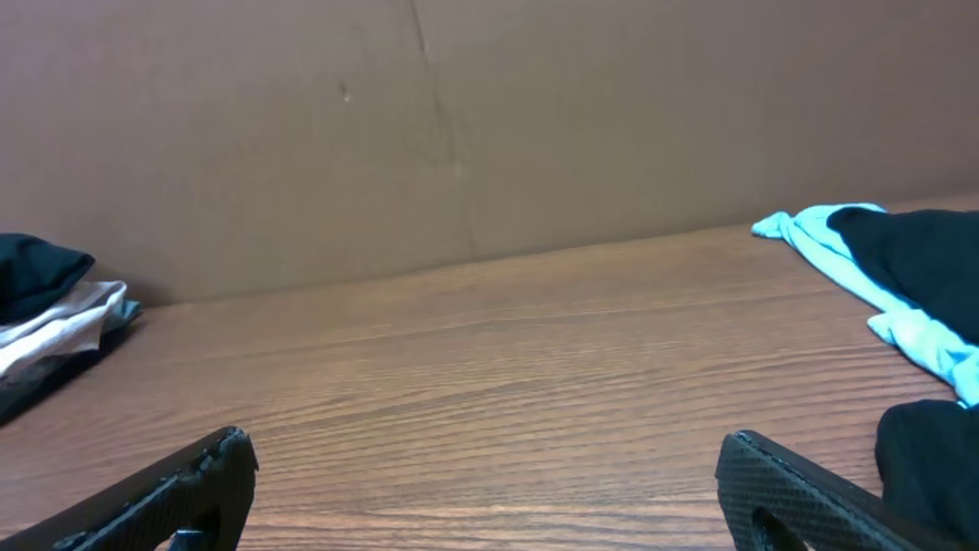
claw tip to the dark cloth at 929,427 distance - 30 centimetres
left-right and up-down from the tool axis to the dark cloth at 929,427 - 24 centimetres to the right / 11 centimetres down
